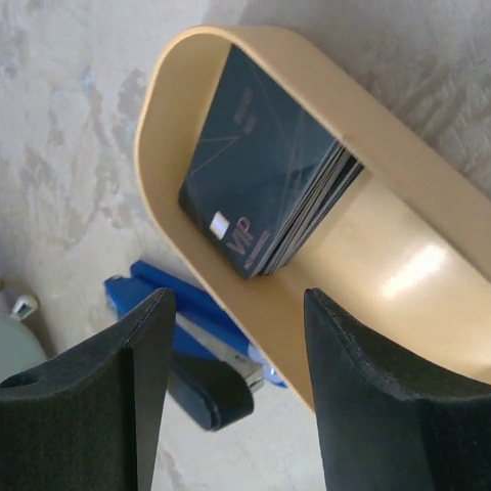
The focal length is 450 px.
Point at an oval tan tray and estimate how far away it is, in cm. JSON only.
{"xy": [417, 255], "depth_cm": 17.2}
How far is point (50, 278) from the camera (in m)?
0.48
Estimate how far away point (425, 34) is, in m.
0.14
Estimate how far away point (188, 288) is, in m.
0.29
